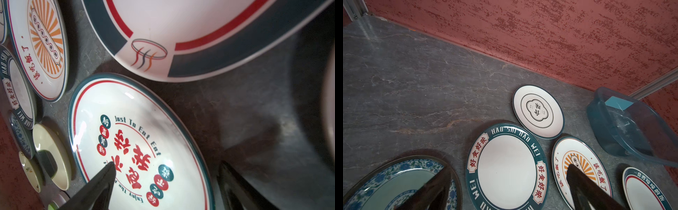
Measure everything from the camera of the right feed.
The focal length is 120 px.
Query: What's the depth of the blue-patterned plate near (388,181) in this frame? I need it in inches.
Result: 7.1 in
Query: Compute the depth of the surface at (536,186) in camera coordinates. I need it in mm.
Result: 254 mm
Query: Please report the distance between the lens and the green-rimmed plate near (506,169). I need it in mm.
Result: 255 mm
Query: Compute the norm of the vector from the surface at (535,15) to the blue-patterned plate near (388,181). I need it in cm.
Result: 49.8 cm
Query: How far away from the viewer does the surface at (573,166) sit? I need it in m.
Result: 0.088 m
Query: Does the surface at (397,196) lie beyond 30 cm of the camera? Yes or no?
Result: no
